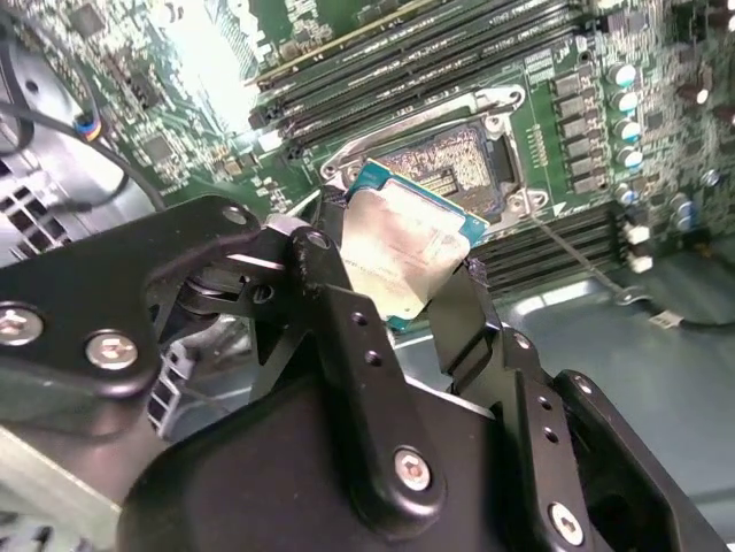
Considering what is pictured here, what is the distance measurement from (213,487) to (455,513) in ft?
0.117

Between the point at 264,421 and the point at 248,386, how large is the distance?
0.883 feet

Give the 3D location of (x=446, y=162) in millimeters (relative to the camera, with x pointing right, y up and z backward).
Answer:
(39, 54, -222)

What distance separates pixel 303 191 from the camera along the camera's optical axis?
238 millimetres

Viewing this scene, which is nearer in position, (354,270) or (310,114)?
(354,270)

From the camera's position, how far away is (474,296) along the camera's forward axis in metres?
0.135

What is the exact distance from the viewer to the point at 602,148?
220 mm

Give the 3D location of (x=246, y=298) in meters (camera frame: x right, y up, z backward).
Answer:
(-0.027, -0.006, -0.103)

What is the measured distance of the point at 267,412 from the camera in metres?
0.067

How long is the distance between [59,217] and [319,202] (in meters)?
0.204

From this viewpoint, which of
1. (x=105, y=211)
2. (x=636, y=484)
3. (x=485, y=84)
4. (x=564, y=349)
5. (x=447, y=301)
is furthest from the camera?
(x=105, y=211)

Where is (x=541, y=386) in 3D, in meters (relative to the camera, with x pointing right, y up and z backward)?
(0.038, -0.025, -0.099)

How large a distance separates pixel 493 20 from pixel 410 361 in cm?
18.4

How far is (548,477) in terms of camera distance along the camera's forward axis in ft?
0.242

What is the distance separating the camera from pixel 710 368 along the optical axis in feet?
0.662

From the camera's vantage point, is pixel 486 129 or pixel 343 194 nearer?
pixel 343 194

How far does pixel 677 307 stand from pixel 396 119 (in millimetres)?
170

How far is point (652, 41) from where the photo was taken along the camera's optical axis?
0.193m

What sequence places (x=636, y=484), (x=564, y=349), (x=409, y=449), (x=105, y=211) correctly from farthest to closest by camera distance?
(x=105, y=211)
(x=564, y=349)
(x=636, y=484)
(x=409, y=449)

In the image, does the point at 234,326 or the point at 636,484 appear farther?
the point at 234,326

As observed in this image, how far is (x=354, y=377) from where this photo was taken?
0.072 metres

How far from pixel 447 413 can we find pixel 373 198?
0.231ft

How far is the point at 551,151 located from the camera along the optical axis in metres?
0.222
